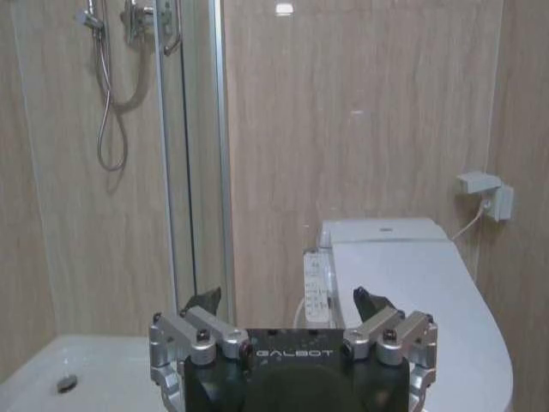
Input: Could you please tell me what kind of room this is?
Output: A bathroom.
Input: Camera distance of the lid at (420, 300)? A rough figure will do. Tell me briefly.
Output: The depth at the lid at (420, 300) is 709 mm.
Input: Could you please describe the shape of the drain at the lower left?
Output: The drain looks round.
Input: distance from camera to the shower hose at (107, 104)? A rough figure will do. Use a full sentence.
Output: The shower hose at (107, 104) has a depth from the camera of 1160 mm.
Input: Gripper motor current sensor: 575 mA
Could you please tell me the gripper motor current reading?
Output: The gripper motor current reading is 575 mA.
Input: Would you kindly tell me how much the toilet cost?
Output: Sorry, I can't tell from the photo.
